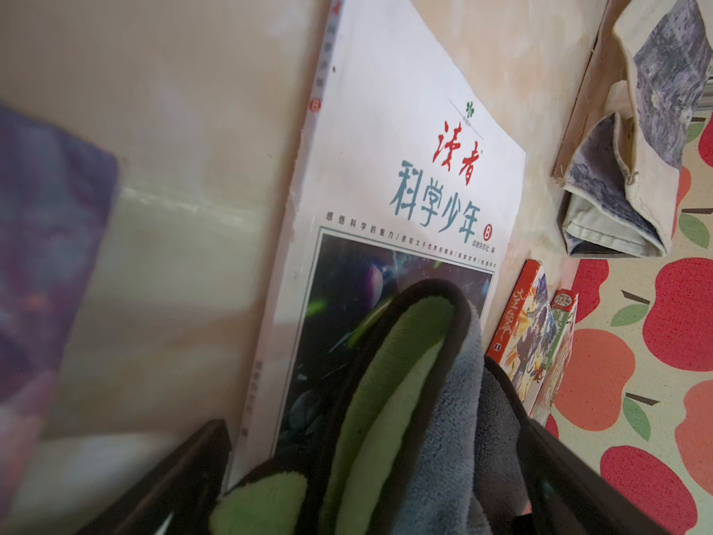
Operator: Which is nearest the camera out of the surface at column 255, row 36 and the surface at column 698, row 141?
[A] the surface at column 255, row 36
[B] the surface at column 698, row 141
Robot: [A] the surface at column 255, row 36
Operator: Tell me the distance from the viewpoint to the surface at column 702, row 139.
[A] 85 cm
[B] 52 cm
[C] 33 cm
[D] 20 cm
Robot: [B] 52 cm
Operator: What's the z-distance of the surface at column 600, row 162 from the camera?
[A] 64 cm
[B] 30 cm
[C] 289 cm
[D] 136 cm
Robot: [B] 30 cm
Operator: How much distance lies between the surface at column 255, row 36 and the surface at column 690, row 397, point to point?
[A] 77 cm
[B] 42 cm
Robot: [A] 77 cm
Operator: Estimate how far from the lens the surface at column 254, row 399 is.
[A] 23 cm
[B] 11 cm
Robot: [B] 11 cm
